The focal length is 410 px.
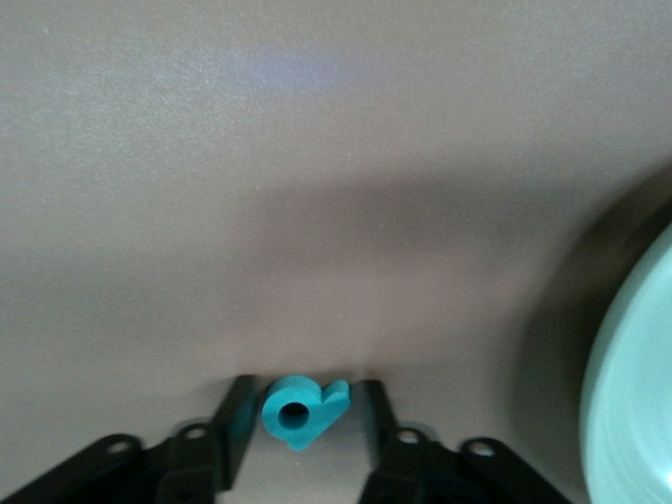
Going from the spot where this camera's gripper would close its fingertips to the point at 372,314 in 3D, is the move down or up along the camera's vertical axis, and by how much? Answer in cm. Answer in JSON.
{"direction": "up", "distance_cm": 3.8}

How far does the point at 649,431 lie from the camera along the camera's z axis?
5.87 inches

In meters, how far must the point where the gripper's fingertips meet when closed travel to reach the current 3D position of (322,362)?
0.022

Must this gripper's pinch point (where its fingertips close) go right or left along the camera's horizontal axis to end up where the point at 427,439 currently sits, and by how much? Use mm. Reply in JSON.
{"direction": "right", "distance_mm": 36}

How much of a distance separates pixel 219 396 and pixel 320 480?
0.178 ft

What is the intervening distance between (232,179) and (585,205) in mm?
120

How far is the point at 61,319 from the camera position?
0.496 ft

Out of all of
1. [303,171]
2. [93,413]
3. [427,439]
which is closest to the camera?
[427,439]

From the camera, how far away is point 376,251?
14.2cm

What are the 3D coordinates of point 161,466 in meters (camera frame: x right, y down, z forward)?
(-0.047, 0.057, 0.108)

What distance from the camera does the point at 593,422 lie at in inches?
4.94

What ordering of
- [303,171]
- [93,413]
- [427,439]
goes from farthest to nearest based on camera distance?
[93,413], [303,171], [427,439]

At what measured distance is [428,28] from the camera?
0.413ft

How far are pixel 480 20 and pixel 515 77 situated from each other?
0.021 m

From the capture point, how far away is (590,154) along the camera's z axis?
133 millimetres

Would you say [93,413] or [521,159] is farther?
[93,413]

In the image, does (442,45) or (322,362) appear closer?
(442,45)

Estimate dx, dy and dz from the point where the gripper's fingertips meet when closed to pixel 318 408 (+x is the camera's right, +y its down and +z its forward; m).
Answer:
(0.004, -0.003, -0.016)

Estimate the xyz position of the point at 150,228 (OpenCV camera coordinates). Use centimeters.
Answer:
(-6.6, -0.9, 14.3)

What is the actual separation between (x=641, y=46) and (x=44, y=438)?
0.258 metres

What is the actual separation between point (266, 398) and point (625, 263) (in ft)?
0.448

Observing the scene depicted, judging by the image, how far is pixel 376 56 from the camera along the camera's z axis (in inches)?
5.04

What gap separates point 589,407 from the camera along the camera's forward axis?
125mm

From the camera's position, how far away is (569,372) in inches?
5.90

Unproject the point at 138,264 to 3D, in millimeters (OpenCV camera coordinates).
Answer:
(-72, 4, 146)

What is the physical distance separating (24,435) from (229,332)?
98 mm

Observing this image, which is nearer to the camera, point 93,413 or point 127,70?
point 127,70
